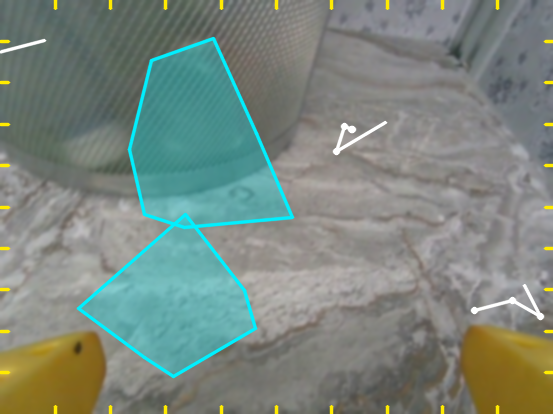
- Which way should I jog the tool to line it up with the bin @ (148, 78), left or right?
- left
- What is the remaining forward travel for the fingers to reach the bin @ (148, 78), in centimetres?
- 9.3cm
